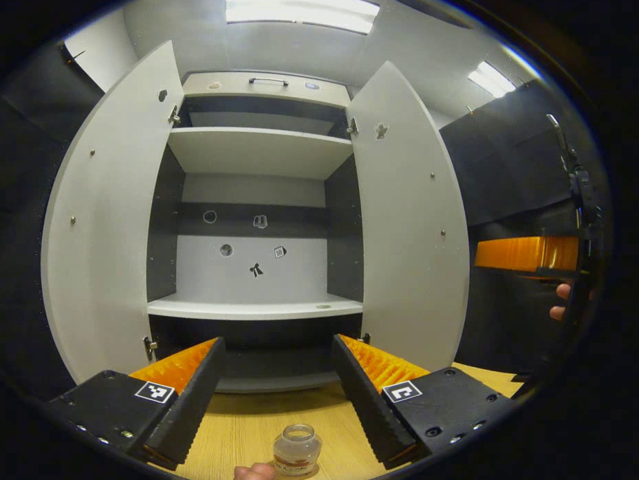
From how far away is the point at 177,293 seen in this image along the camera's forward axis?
1.782 feet

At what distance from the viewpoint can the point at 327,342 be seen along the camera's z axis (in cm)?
65.4

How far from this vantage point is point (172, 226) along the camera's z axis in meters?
0.509

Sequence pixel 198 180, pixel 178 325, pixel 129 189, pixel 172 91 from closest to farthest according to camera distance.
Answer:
1. pixel 129 189
2. pixel 172 91
3. pixel 178 325
4. pixel 198 180

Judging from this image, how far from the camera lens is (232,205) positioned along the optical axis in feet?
2.076

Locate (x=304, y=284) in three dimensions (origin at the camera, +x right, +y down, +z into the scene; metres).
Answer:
(-0.045, 0.159, 0.686)

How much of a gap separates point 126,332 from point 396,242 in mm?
471

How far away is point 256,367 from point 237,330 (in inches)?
6.50

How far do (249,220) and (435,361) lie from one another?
24.31 inches

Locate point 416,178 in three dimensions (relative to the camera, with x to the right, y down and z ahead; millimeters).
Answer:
(160, -110, 323)

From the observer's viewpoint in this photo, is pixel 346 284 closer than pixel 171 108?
No

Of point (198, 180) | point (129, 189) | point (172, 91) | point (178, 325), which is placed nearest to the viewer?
point (129, 189)

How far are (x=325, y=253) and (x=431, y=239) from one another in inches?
17.71

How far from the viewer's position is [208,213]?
23.78 inches

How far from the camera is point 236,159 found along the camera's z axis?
551 millimetres

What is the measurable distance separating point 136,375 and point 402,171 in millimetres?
432

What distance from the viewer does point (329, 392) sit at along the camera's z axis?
50.2 centimetres

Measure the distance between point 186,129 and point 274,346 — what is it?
732 millimetres

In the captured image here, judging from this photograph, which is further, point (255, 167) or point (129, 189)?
point (255, 167)

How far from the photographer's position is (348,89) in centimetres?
55.0

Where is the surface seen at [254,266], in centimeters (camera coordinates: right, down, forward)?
(-19.3, 8.9, 63.7)

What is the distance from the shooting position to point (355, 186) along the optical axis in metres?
0.534

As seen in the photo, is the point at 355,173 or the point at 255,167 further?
the point at 255,167
